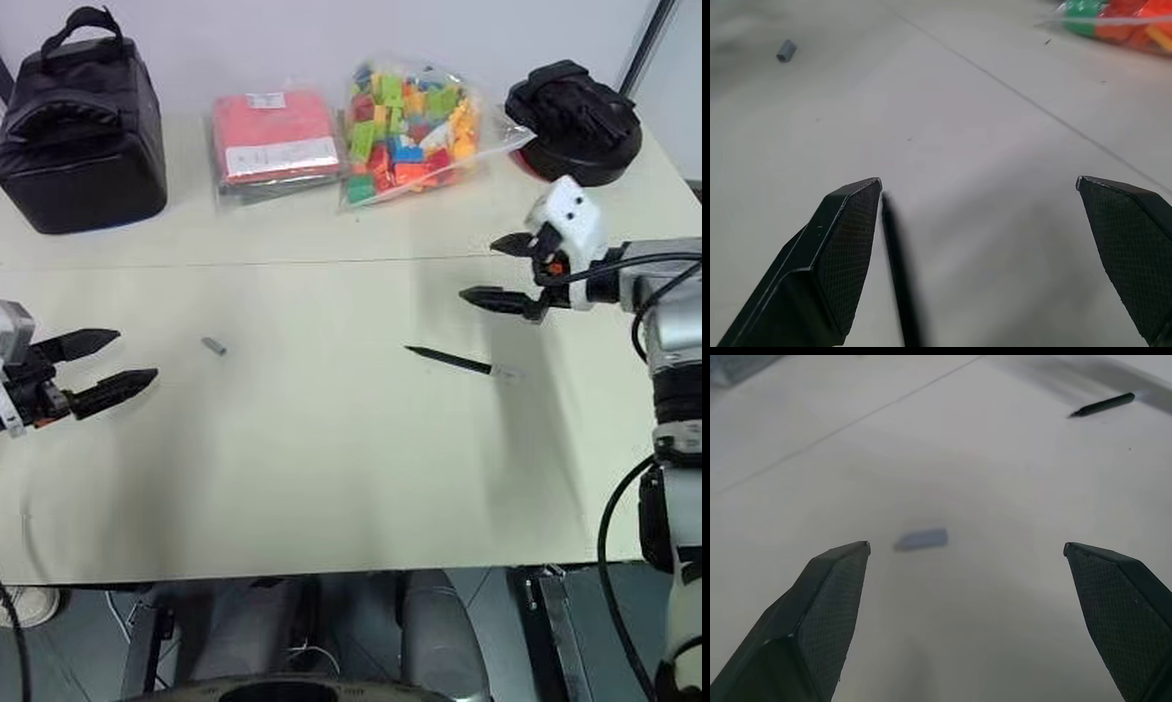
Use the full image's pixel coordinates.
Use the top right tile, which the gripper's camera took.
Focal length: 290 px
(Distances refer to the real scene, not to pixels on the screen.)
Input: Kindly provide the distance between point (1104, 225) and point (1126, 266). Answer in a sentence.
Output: The distance is about 1.4 cm.
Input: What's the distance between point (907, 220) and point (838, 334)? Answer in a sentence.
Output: It comes to 11.5 cm.
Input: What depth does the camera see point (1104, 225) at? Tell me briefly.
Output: 8.6 cm from the camera.
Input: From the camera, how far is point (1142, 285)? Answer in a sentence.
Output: That's 6.9 cm.
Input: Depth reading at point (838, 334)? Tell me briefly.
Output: Approximately 6.8 cm.
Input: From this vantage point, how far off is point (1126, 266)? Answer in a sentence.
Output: It's roughly 7.5 cm from the lens.
